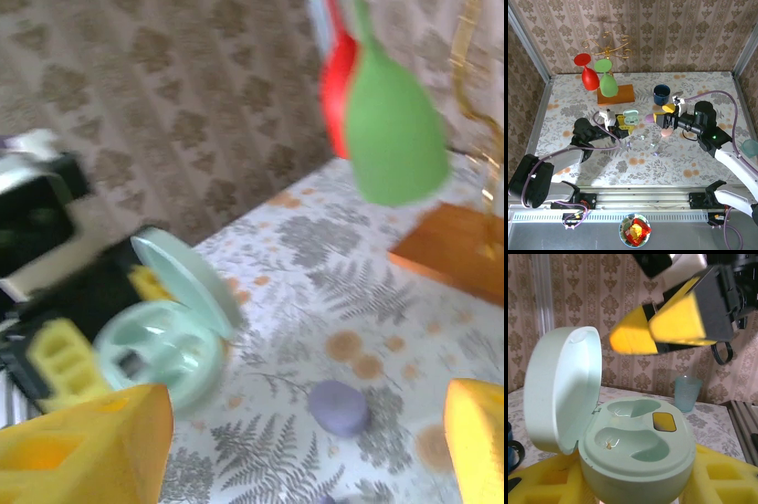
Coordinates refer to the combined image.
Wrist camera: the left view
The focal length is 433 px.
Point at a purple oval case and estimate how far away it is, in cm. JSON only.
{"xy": [338, 408], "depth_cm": 38.8}
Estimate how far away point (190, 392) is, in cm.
14.9
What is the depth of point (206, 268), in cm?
15.3
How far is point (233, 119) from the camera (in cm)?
78.0
